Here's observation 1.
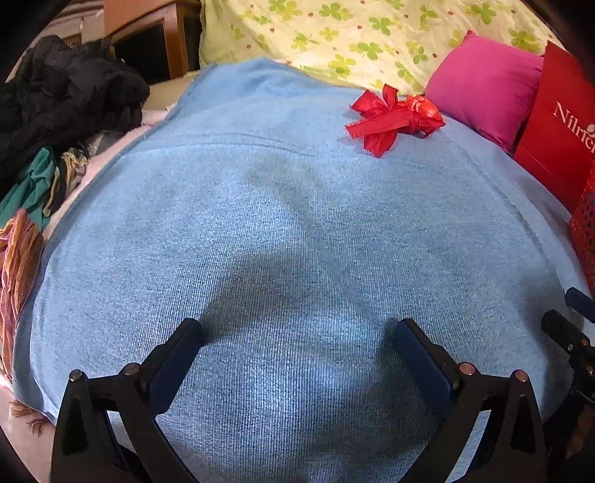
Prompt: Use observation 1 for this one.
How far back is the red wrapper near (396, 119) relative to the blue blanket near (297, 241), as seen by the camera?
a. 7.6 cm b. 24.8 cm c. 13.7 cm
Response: a

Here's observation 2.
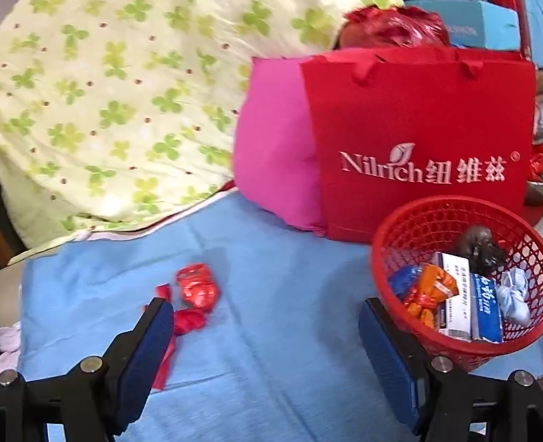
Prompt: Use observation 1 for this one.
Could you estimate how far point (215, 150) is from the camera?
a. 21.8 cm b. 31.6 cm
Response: a

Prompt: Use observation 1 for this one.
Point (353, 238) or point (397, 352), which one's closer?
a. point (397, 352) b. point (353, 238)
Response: a

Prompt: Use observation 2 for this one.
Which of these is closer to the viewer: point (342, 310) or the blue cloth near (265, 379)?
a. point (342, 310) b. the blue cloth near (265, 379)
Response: b

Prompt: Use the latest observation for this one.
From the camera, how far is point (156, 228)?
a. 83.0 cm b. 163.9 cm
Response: a

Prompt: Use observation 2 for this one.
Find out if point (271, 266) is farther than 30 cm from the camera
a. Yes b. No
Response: a

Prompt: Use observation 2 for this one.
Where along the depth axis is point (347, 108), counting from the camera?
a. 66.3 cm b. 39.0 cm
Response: b

